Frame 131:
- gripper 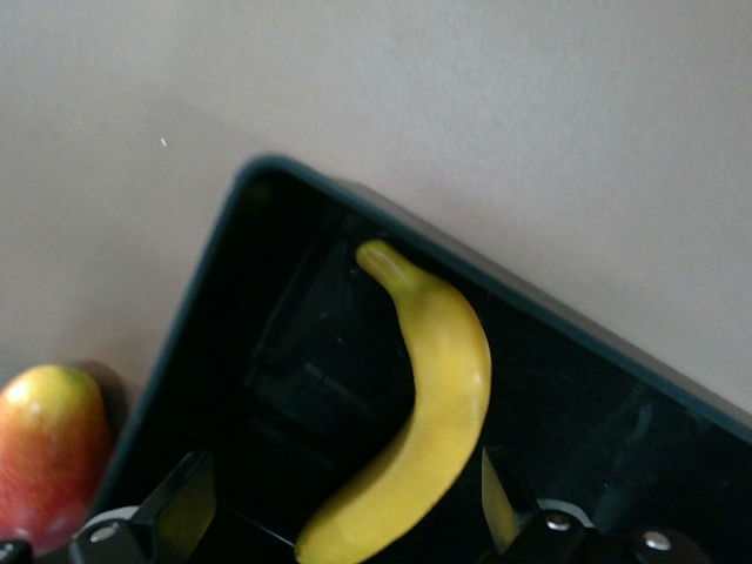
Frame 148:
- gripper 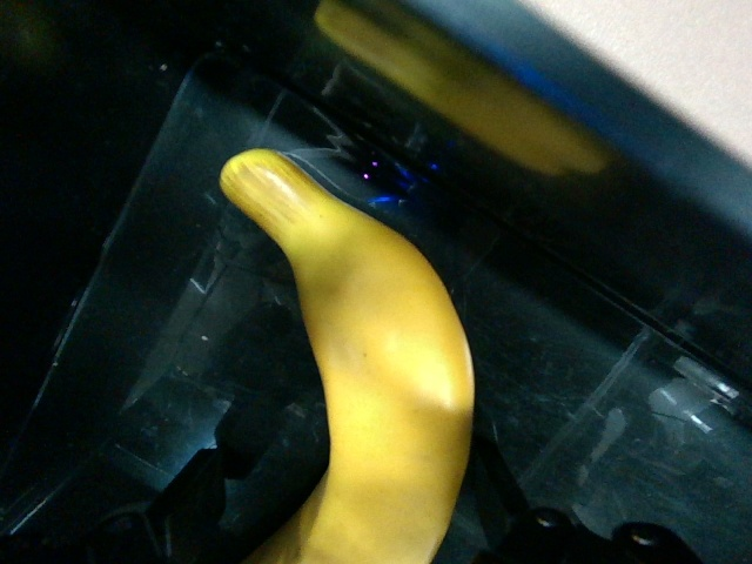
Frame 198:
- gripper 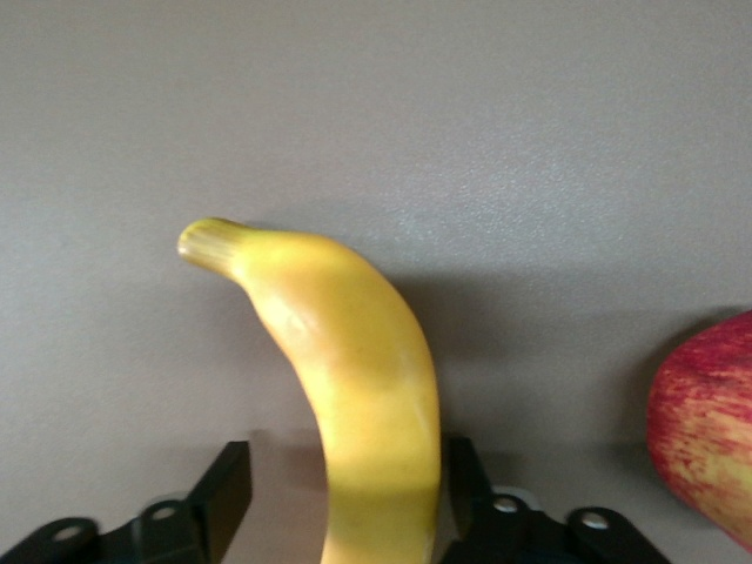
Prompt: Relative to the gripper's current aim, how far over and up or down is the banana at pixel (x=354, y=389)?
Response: Right: 0.4 cm and up: 3.9 cm.

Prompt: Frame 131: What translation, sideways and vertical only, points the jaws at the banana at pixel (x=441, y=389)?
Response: Right: 3.8 cm and up: 1.1 cm.

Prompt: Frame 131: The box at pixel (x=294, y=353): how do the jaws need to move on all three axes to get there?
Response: Left: 3.8 cm, up: 1.7 cm and forward: 9.3 cm.

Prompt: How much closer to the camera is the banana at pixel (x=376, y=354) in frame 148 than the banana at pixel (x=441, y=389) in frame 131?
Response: 10.6 cm.

